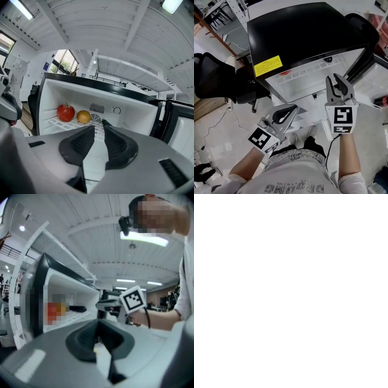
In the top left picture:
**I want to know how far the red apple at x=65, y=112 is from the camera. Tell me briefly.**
About 21.4 cm.

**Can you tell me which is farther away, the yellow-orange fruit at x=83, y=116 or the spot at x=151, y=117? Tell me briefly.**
The yellow-orange fruit at x=83, y=116 is farther.

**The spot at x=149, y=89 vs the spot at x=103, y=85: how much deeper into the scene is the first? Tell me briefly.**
The spot at x=149, y=89 sits 111.4 cm further back.

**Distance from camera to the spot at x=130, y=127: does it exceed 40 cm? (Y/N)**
N

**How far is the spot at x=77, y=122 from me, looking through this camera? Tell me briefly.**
Approximately 25.6 cm.

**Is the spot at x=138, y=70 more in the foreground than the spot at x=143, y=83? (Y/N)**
Y

